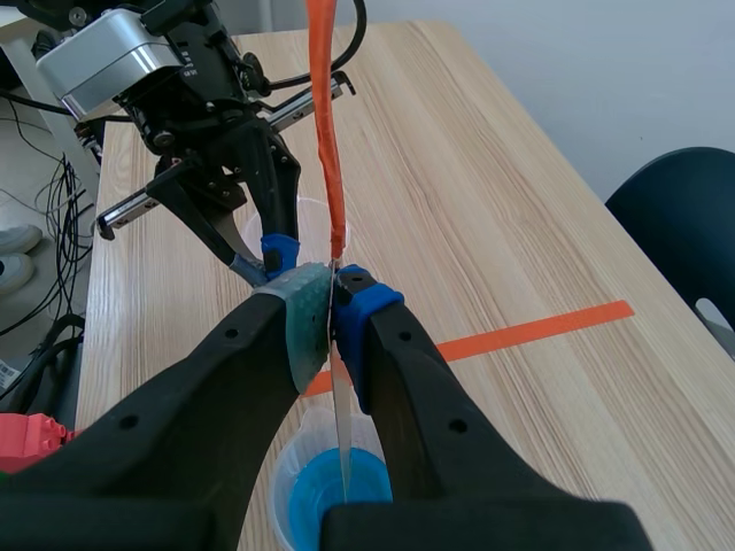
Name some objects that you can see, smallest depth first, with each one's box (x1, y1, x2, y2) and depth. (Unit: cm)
red plastic block: [0, 413, 70, 474]; 32.8 cm
clear plastic cup: [268, 408, 392, 551]; 33.2 cm
black chair: [606, 147, 735, 328]; 53.9 cm
white shoe: [0, 254, 33, 295]; 128.5 cm
white shoe: [0, 225, 42, 255]; 131.3 cm

